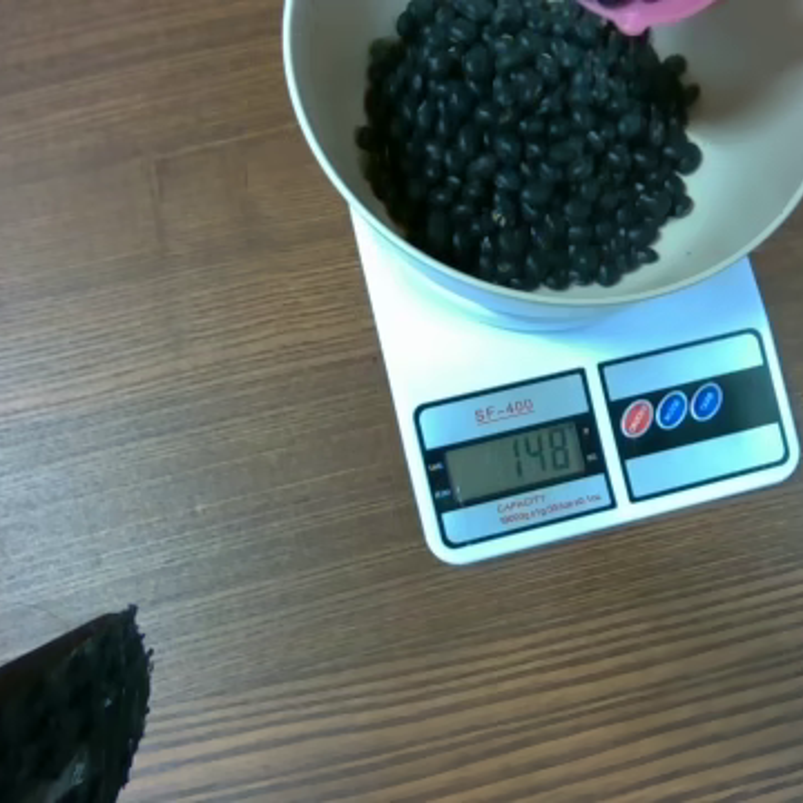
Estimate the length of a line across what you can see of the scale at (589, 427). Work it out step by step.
Actual size ≈ 15.0 cm
Opposite edges: (393, 394), (763, 310)
Size in pixels = sqrt((763 - 393)^2 + (394 - 310)^2) = 379 px
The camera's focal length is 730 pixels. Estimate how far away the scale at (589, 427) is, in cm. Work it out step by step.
Depth = focal length * actual size / size in pixels = 730 * 15.0 / 379 = 28.9 cm
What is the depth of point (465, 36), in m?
0.253
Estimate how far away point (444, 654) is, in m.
0.280
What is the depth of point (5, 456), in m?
0.281
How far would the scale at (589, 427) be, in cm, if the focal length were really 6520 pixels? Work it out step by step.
Depth = focal length * actual size / size in pixels = 6520 * 15.0 / 379 = 258.0 cm
